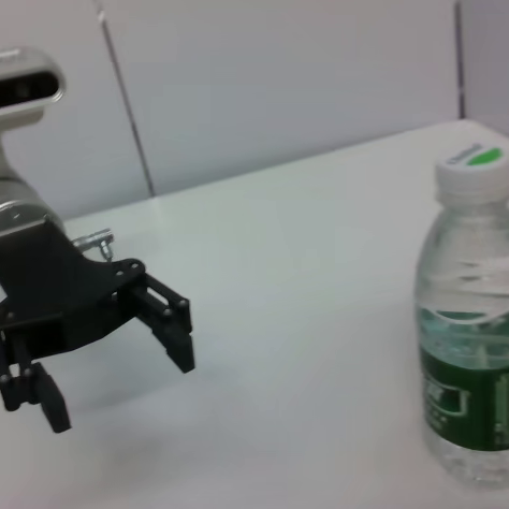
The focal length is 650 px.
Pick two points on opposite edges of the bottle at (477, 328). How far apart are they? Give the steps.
Real span ≈ 18.2 cm
Edges: (477, 141), (477, 488)
Span in pixels = 488 - 141 = 347 px
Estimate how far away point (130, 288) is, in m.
0.338
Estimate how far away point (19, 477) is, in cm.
42.3
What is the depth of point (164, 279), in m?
0.613
